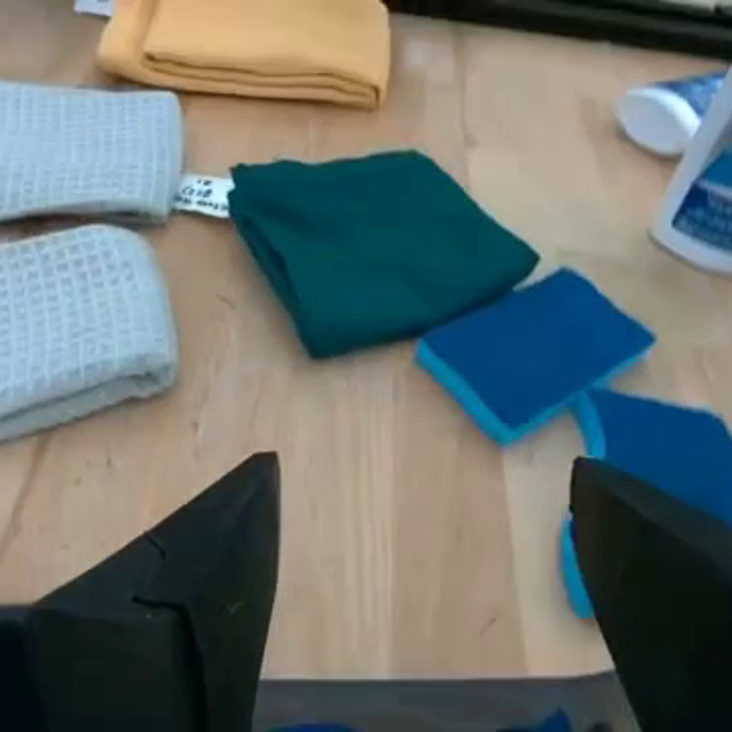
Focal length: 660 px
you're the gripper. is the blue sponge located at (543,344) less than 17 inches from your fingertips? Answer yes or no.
yes
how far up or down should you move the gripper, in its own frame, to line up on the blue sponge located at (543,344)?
down: 1.7 inches
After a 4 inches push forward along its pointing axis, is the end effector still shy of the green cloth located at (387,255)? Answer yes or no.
yes
